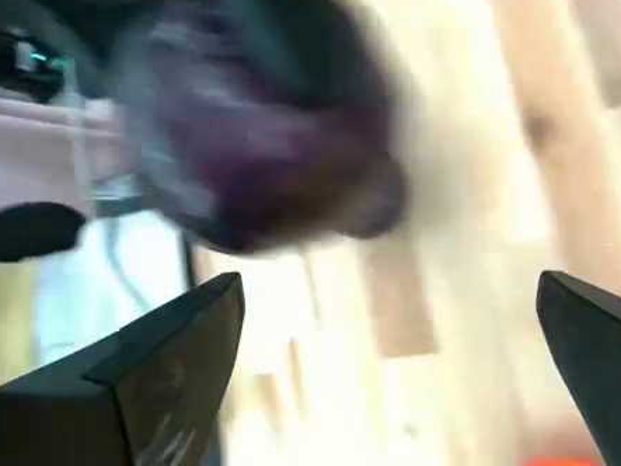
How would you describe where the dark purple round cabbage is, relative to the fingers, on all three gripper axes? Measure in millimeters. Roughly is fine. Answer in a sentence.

For the tool tip to get to the dark purple round cabbage, move it 24 mm left, 35 mm up and 17 mm back.

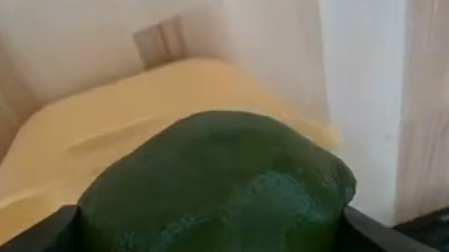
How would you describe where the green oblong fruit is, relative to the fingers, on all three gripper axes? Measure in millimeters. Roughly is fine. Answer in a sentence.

For the tool tip to get to the green oblong fruit, move it 0 mm right, 14 mm up and 18 mm back.

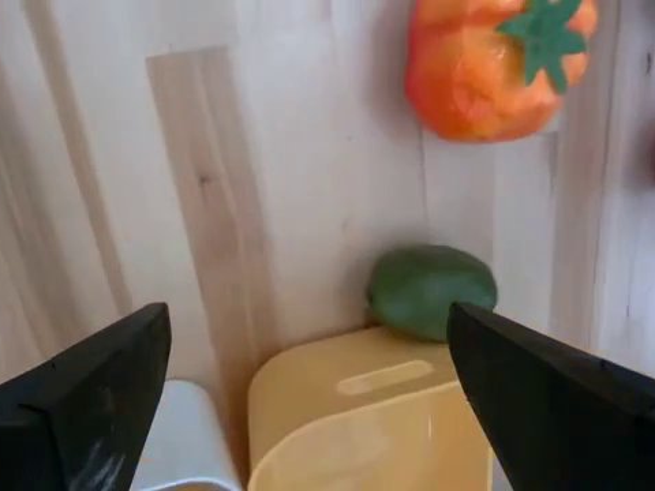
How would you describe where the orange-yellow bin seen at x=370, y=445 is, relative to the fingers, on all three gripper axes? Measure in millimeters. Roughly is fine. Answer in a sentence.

For the tool tip to get to the orange-yellow bin, move it 56 mm right, 168 mm down and 132 mm forward.

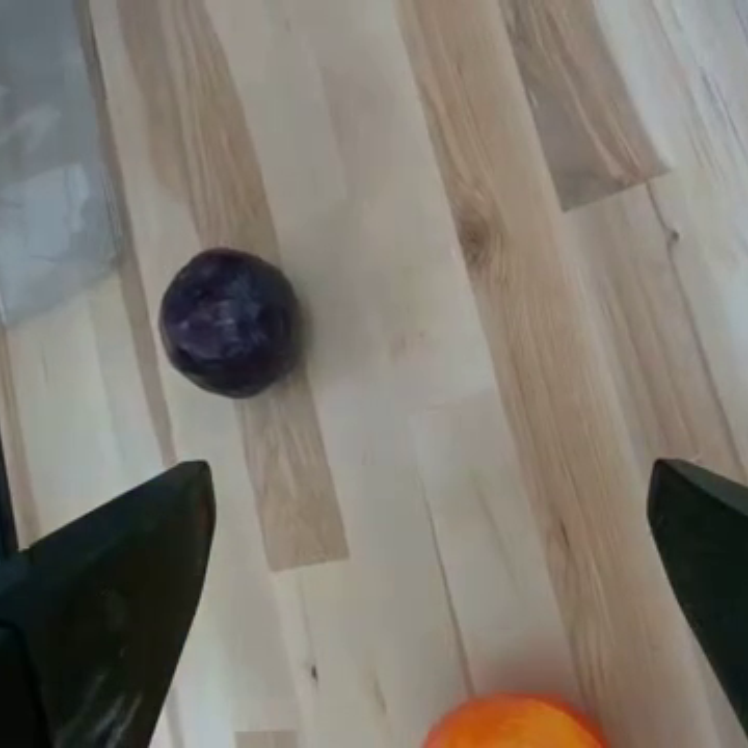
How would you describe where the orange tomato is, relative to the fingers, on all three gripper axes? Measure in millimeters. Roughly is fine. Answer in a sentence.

For the tool tip to get to the orange tomato, move it 33 mm right, 135 mm down and 79 mm forward.

